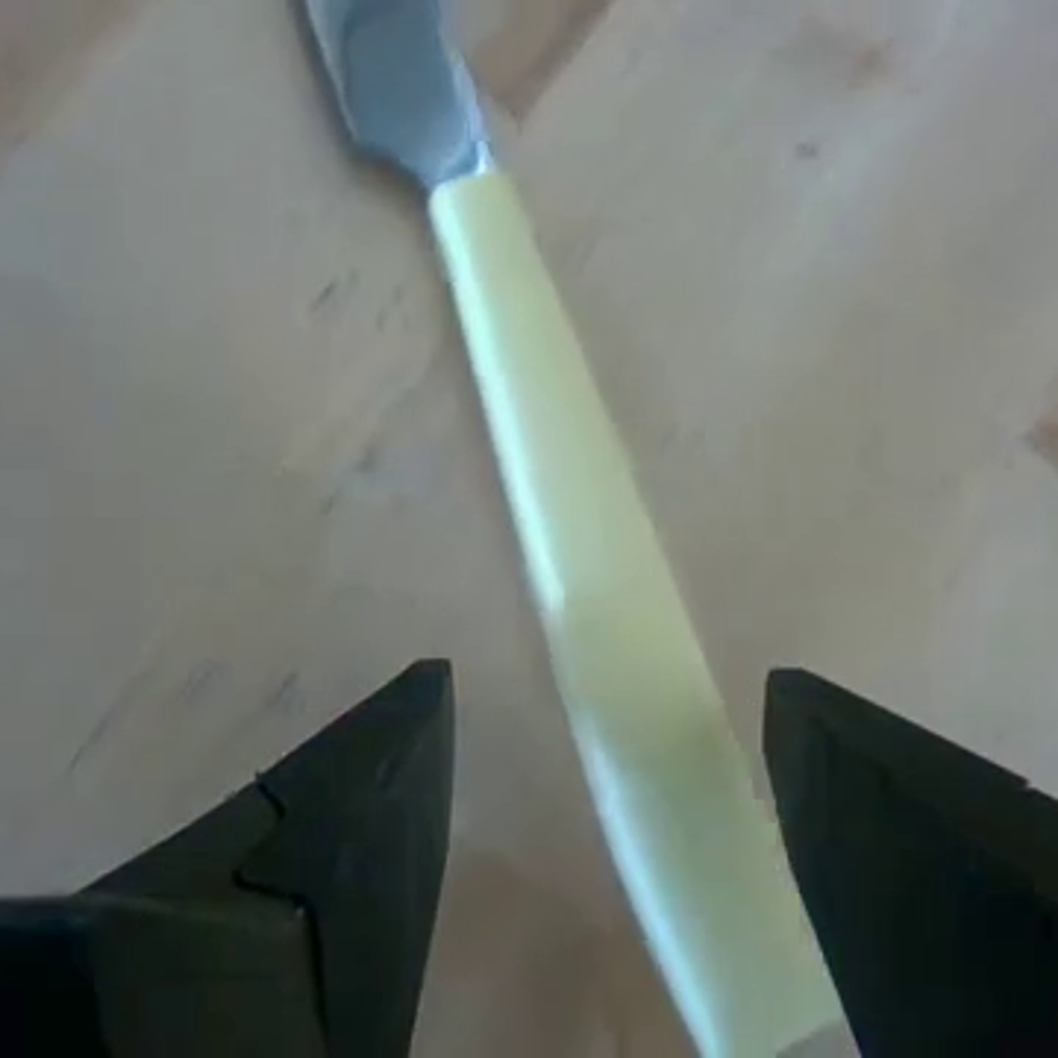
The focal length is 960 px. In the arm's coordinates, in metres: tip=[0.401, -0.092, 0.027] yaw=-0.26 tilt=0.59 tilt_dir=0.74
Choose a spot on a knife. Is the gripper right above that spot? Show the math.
Knife: pixel (606, 630)
Going straight down, the gripper lands at: (587, 702)
Gap right in the picture ≈ 0.002 m
Gap up in the picture ≈ 0.009 m
Picture right, in the arm's axes = (cos(yaw), sin(yaw)) = (cos(-0.26), sin(-0.26)) = (0.966, -0.257)
Picture up, in the arm's axes = (-sin(yaw), cos(yaw)) = (0.257, 0.966)
Move = gap right × picture right + gap up × picture up = 0.002 × (0.966, -0.257) + 0.009 × (0.257, 0.966) = (0.004, 0.008) m
Target = tip + move = (0.401, -0.092) + (0.004, 0.008) = (0.405, -0.084) m
Distance to move = √(0.004² + 0.008²) = 0.009 m
Lined up (within 0.02 m)? 0.009 < 0.02, so yes
